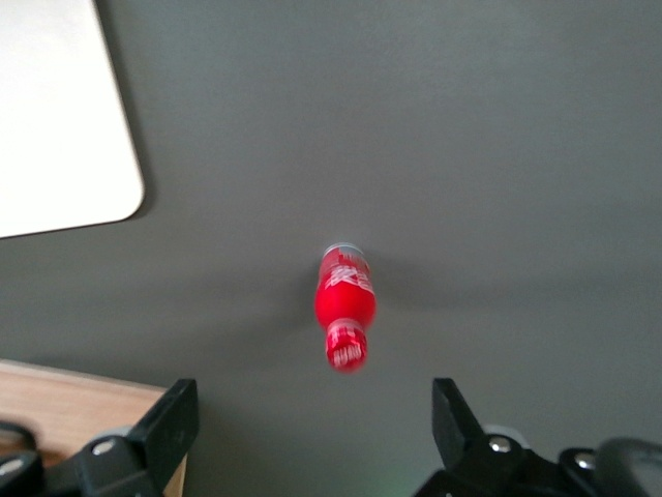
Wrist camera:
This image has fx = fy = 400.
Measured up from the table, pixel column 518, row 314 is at 0.0cm.
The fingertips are 27.5cm off the table.
